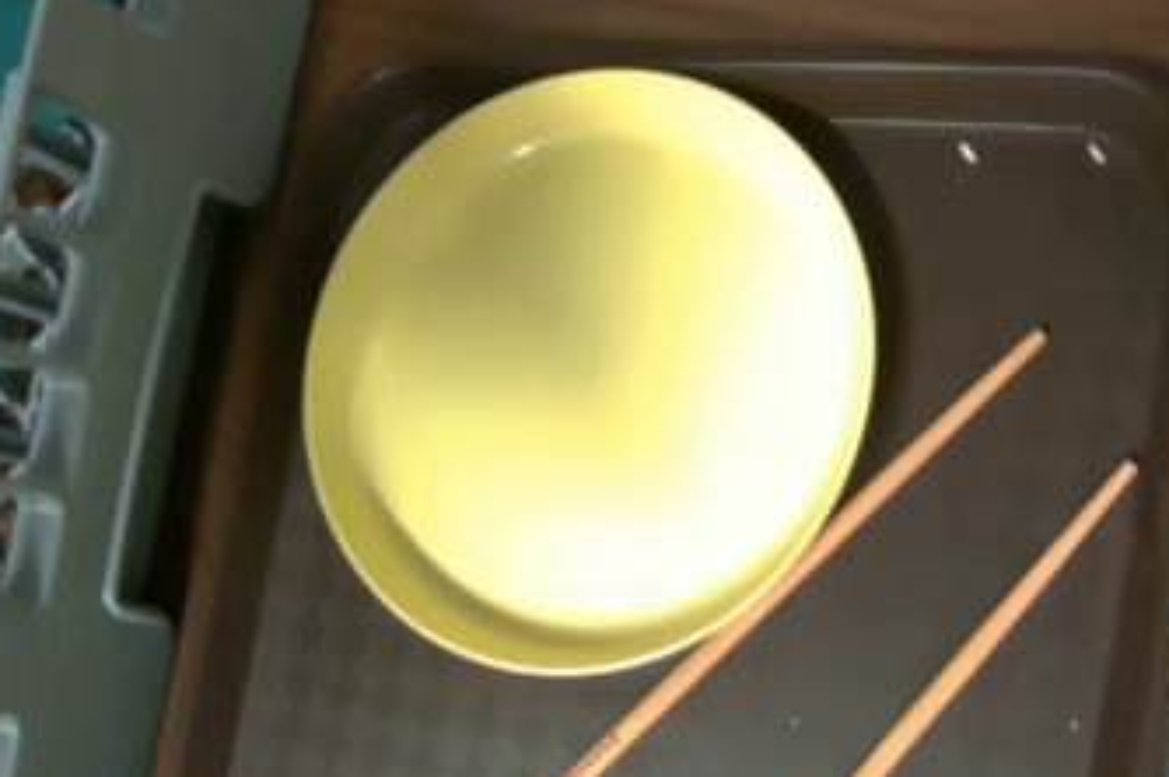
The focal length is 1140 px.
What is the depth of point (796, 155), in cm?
33.1
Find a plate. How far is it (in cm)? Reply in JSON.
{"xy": [586, 369], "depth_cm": 36.1}
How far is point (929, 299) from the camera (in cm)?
32.9
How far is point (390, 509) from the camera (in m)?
0.377
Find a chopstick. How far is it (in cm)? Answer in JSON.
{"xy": [999, 376], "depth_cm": 31.9}
